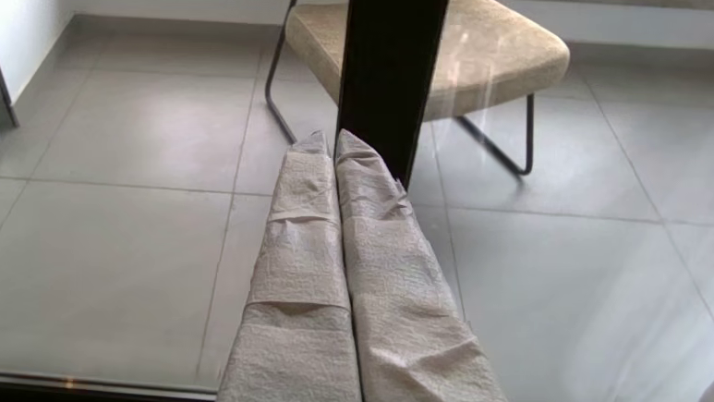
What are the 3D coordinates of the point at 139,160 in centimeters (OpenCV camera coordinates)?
(-59.6, -10.6, 160.4)

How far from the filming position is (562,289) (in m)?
1.46

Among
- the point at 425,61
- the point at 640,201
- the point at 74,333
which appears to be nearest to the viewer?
the point at 425,61

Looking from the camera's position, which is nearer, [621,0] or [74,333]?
[74,333]

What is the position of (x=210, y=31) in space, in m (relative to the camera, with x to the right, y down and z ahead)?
(-0.505, -0.576, 2.042)

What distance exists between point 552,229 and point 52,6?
5.292 feet

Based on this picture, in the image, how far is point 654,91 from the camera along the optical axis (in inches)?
80.86

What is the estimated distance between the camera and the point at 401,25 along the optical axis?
0.49 m

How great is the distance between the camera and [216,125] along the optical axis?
1.74 metres

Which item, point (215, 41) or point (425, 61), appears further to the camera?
point (215, 41)

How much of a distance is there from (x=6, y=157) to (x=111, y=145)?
28.5cm

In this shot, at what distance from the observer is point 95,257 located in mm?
1372

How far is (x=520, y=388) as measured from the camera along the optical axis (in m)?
1.28

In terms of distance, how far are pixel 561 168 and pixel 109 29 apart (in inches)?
59.77

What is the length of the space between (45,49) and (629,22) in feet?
6.26

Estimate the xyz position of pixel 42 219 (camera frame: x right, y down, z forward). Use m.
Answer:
(-0.784, 0.050, 1.431)

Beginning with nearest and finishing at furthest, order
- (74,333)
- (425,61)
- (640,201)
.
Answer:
(425,61), (74,333), (640,201)

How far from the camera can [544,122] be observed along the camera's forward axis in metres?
1.91

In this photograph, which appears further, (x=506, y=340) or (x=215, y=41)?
(x=215, y=41)

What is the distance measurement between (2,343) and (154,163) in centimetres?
60.4

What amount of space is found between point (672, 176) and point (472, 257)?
681 millimetres

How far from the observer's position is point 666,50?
86.91 inches

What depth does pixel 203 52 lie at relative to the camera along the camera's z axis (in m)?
1.98
